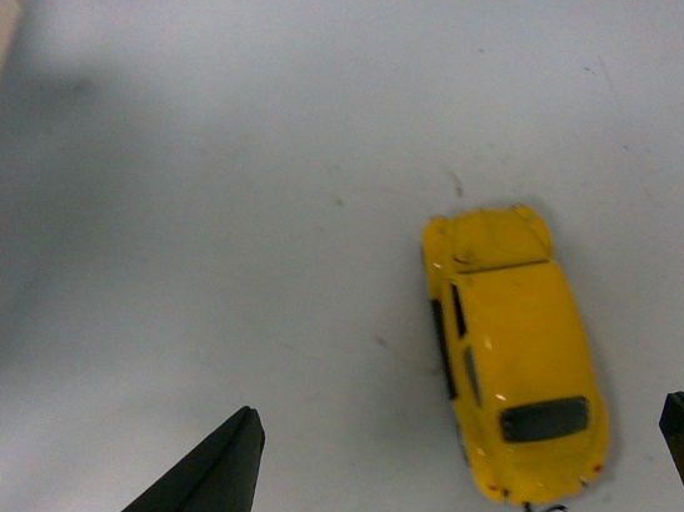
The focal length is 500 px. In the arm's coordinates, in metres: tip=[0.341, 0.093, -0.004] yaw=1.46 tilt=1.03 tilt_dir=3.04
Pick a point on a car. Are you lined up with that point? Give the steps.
Car: at (529, 406)
Where the gripper would land if it went straight down: (426, 473)
Gap right in the image ≈ 0.028 m
Gap up in the image ≈ 0.012 m
Image right, in the arm's axes = (cos(yaw), sin(yaw)) = (cos(1.46), sin(1.46)) = (0.111, 0.994)
Image up, in the arm's axes = (-sin(yaw), cos(yaw)) = (-0.994, 0.111)
Move = gap right * image right + gap up * image up = 0.028 * (0.111, 0.994) + 0.012 * (-0.994, 0.111) = (-0.009, 0.029) m
Target = tip + move = (0.341, 0.093) + (-0.009, 0.029) = (0.332, 0.122) m
Distance to move = sqrt((-0.009)^2 + 0.029^2) = 0.030 m
Lined up (within 0.02 m)? 0.030 >= 0.02, so no
